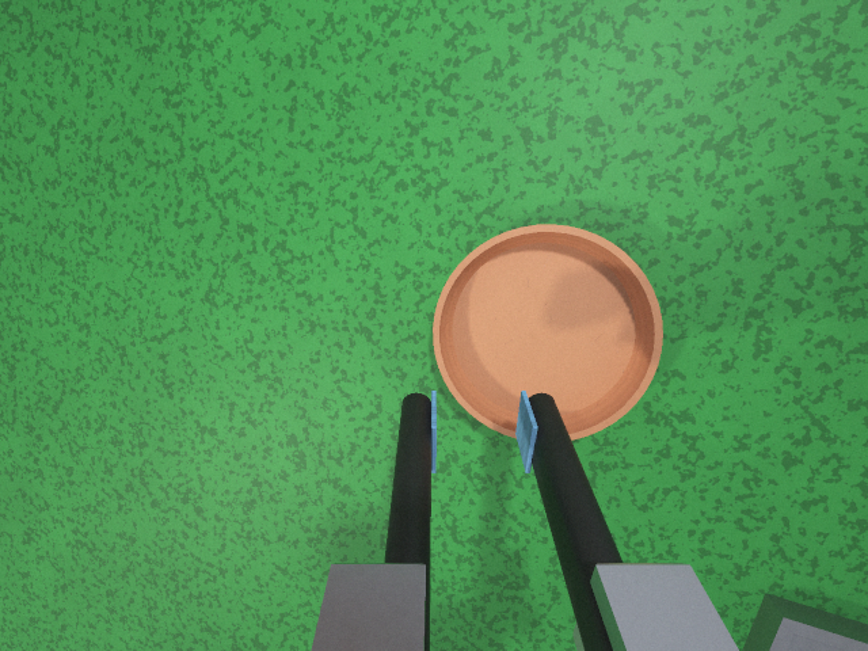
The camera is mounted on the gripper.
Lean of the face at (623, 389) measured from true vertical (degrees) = 17
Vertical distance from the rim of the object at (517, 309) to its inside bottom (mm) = 15
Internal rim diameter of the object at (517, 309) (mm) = 102
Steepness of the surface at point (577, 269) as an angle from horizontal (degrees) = 0
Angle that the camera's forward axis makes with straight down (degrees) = 16
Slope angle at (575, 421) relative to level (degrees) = 73
